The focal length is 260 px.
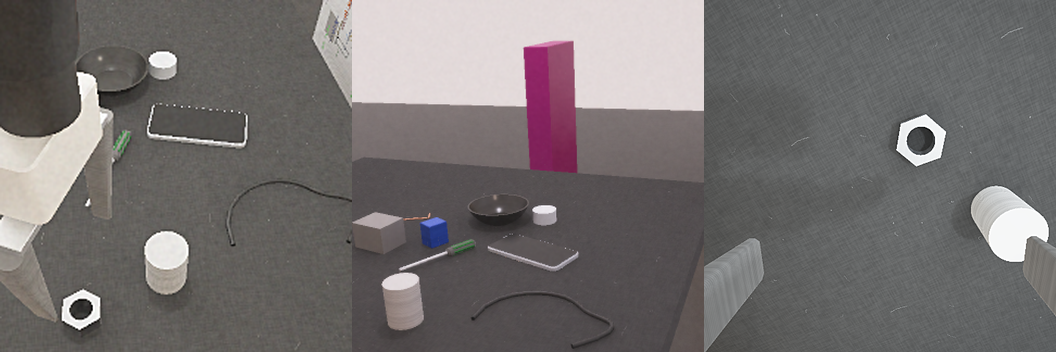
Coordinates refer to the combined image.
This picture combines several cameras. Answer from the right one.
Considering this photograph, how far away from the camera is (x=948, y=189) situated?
0.816ft

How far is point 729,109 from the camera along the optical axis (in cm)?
24.8

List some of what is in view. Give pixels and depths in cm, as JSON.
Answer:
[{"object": "cylinder", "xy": [1007, 222], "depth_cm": 19.3}, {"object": "nut", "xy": [926, 153], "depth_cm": 22.3}]

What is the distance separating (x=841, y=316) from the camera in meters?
0.297

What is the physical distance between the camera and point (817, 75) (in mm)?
233

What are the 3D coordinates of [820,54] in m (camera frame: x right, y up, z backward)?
(-0.050, 0.104, -0.228)

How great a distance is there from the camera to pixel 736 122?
250 mm

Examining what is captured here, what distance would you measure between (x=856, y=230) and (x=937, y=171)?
101 mm

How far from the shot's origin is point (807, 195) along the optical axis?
0.263 m

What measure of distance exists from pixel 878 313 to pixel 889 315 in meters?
0.013

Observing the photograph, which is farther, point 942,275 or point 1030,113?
point 942,275

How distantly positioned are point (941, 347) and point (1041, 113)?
0.905 ft

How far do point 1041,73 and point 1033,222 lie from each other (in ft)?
0.421

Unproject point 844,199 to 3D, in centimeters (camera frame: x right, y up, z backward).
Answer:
(-3.4, -2.4, -26.1)

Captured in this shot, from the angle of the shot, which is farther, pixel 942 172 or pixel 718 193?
pixel 718 193

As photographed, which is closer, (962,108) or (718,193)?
(962,108)

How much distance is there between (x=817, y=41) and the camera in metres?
0.226

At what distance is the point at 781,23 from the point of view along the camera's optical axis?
22.5cm
